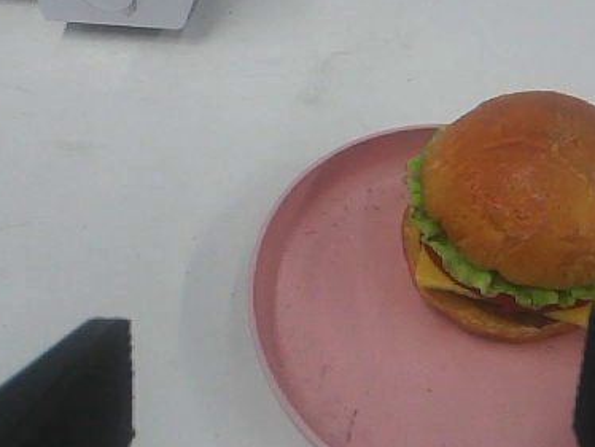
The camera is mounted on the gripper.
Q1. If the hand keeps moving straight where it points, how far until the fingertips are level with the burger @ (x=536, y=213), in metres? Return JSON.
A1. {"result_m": 0.197}

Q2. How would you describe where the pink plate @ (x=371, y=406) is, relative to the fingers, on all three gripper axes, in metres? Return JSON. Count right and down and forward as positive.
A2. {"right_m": 0.011, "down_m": 0.162, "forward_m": 0.200}

